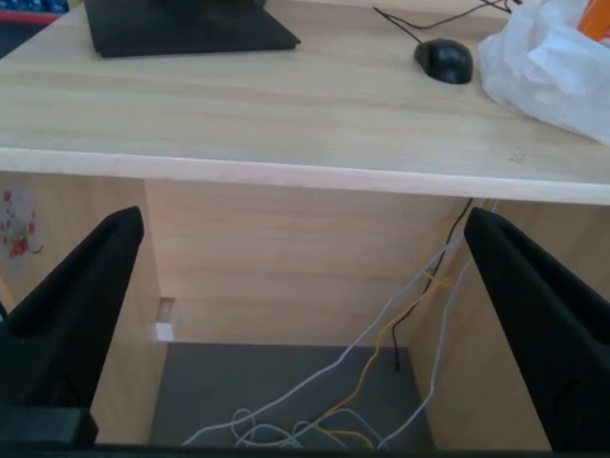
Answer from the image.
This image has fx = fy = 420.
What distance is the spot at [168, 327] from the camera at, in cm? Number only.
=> 105.6
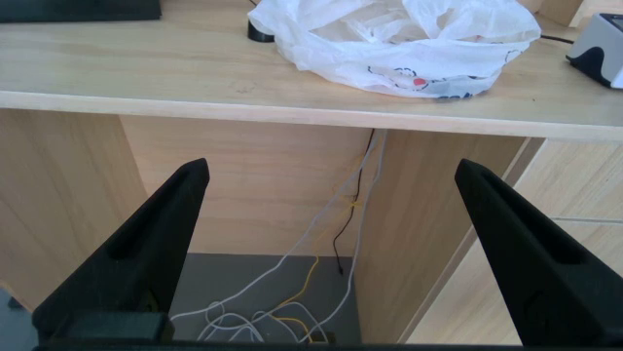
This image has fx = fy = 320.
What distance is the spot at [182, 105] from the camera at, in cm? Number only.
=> 32.2
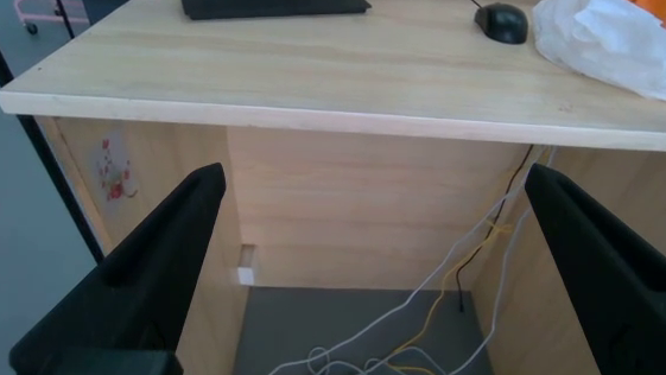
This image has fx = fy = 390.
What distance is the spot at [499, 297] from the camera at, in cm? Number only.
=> 106.7
